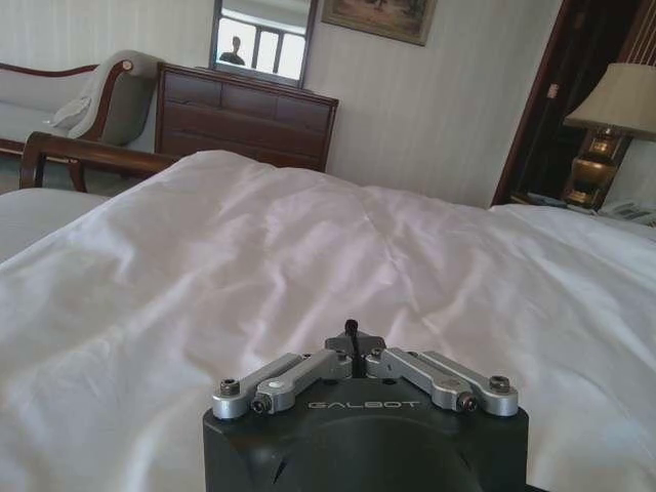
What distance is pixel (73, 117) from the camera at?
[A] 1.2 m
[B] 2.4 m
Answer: B
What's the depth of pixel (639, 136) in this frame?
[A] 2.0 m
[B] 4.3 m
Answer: A
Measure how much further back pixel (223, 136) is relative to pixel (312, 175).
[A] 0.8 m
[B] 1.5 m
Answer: B
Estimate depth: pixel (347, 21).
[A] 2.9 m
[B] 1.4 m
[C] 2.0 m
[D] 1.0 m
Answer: A
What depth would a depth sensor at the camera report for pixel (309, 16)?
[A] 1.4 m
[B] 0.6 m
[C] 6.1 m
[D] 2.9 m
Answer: D
